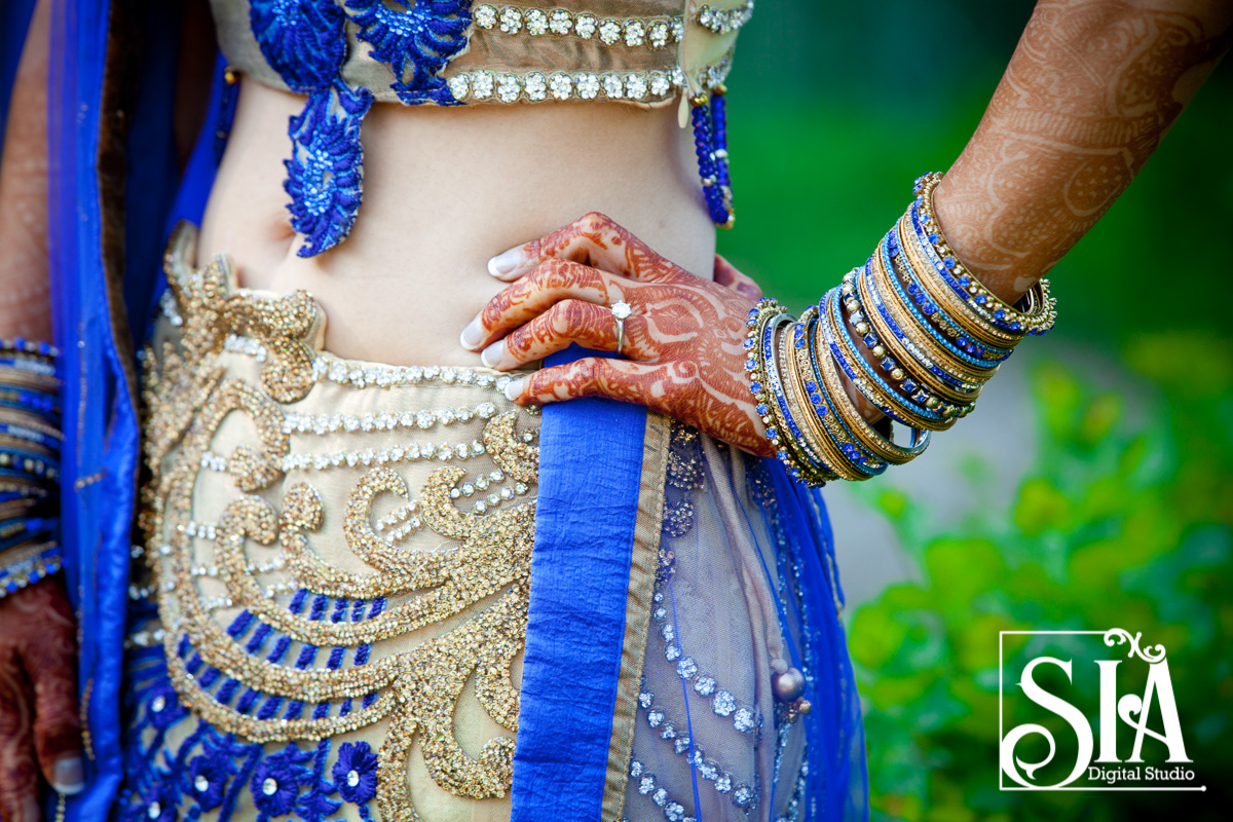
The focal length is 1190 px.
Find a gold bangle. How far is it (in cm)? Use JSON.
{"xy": [822, 422], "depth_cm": 45.8}
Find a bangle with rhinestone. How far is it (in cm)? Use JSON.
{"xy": [764, 387], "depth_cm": 46.4}
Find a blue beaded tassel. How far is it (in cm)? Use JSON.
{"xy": [713, 154], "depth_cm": 54.3}
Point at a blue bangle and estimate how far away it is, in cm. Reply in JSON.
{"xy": [833, 418], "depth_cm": 45.7}
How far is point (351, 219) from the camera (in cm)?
49.9
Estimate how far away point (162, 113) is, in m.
0.63
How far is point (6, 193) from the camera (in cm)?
62.4
